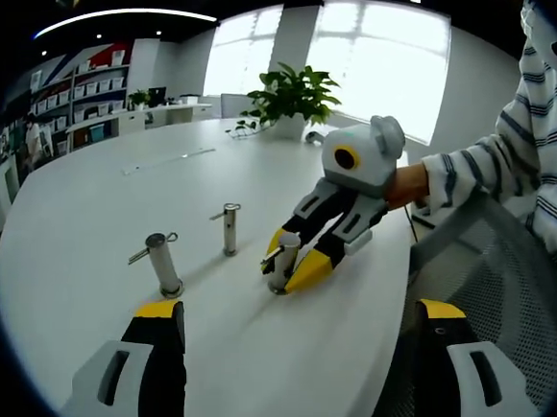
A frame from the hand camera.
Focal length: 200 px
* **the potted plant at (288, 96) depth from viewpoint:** 78.8 cm
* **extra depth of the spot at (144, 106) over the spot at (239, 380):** 235.7 cm
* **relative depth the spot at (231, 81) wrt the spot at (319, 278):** 300.9 cm
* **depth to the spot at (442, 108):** 148.2 cm
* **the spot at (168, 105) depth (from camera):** 260.0 cm
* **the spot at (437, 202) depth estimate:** 20.8 cm
